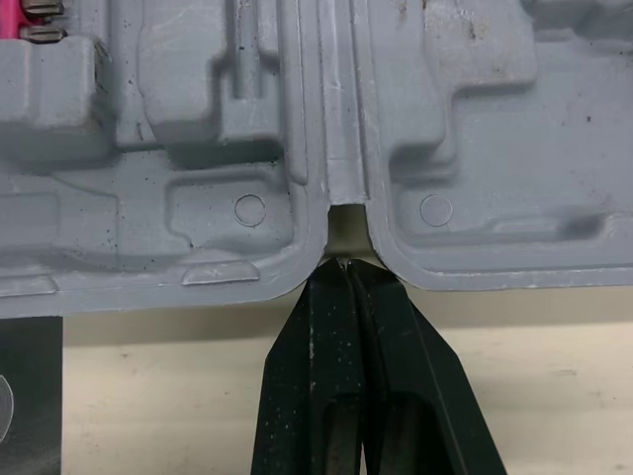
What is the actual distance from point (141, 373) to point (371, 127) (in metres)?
0.087

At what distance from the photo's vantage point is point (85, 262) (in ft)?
0.315

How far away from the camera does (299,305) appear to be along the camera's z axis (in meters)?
0.081

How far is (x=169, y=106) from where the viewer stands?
83mm

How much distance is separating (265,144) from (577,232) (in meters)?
0.081

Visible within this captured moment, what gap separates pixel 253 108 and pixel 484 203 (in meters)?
0.065

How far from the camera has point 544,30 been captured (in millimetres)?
105

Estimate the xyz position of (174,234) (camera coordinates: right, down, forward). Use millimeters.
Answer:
(-37, -1, 100)

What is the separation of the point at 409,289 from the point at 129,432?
0.084 meters

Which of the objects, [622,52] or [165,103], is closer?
[165,103]

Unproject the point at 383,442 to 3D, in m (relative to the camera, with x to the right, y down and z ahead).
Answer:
(0.011, 0.032, 0.061)

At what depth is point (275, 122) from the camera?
0.289 ft

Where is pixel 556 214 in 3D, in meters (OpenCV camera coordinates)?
(0.065, -0.007, 0.102)

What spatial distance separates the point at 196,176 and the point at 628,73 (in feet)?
0.404

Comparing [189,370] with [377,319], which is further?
[189,370]

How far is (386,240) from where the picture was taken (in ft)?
0.262

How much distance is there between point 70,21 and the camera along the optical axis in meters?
0.098

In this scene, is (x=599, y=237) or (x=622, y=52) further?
(x=622, y=52)

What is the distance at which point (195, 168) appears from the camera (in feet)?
0.333

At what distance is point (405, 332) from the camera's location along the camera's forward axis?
66 mm

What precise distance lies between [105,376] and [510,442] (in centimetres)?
11.0
